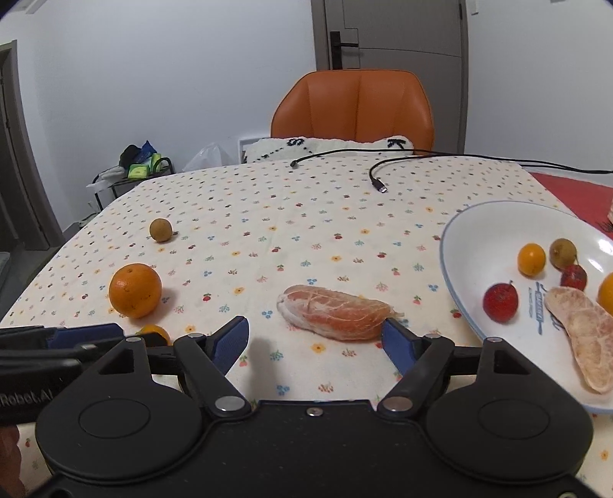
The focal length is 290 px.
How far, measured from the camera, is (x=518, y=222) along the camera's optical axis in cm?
20.5

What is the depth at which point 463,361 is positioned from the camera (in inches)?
3.14

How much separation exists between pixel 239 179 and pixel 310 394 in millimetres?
343

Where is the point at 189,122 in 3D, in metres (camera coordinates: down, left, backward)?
(-0.819, 0.784, -1.536)

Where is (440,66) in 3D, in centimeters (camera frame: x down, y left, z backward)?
(-106.3, -71.1, -126.0)

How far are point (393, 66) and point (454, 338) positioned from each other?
161.4 centimetres

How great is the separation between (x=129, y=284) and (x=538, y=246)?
12.01 inches

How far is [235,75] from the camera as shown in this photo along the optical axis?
4.520ft

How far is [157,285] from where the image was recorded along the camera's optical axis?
188 mm

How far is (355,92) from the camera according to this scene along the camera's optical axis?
74.9 centimetres

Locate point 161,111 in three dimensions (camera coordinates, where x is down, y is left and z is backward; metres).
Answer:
(-0.908, 0.986, -1.488)

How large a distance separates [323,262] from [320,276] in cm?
1.6

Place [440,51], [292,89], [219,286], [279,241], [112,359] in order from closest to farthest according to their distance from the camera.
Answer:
[112,359] → [219,286] → [279,241] → [292,89] → [440,51]

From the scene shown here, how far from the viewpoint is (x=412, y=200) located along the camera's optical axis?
0.305 meters

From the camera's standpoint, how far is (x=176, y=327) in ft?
0.589

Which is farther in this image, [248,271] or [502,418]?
[248,271]

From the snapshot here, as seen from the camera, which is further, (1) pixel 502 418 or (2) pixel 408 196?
(2) pixel 408 196

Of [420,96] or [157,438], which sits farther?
[420,96]

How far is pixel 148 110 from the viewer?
147.7cm

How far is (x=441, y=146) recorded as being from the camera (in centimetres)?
154.8

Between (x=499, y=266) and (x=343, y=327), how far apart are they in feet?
0.448

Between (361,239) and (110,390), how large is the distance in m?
0.223

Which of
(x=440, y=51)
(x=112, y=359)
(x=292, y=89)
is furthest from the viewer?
(x=440, y=51)
